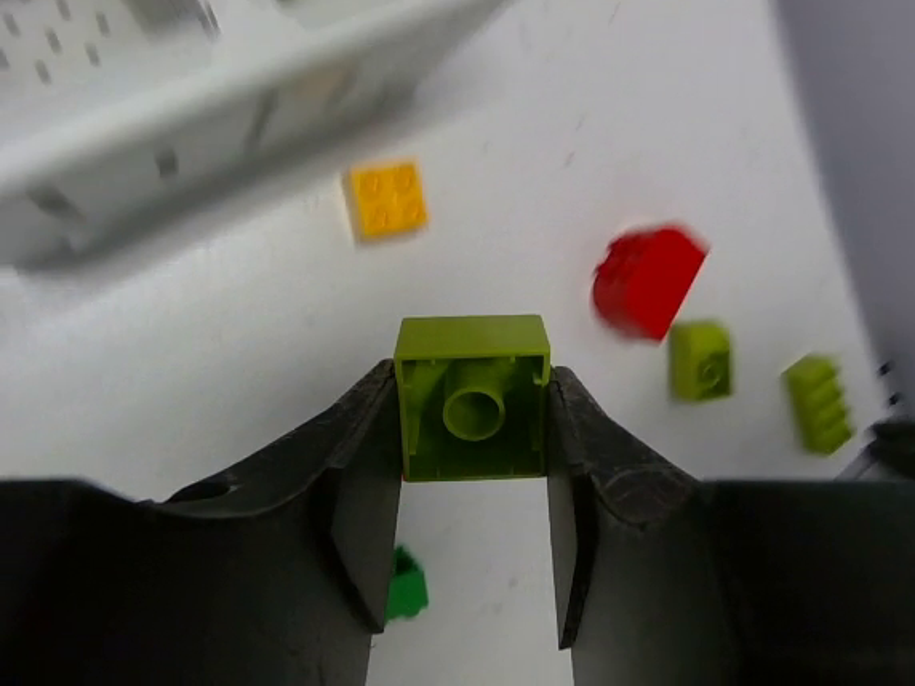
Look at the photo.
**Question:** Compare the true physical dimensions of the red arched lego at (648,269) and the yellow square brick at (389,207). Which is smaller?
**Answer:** The yellow square brick

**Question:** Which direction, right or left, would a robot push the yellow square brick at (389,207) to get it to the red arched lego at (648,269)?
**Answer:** Right

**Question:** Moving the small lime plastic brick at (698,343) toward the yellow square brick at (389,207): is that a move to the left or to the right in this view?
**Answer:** Left

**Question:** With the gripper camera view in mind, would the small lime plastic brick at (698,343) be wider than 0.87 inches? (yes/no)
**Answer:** Yes

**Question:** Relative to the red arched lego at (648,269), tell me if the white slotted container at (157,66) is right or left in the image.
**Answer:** Left

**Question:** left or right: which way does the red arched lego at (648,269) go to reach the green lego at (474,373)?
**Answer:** Left

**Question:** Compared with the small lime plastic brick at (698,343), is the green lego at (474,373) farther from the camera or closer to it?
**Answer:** Closer

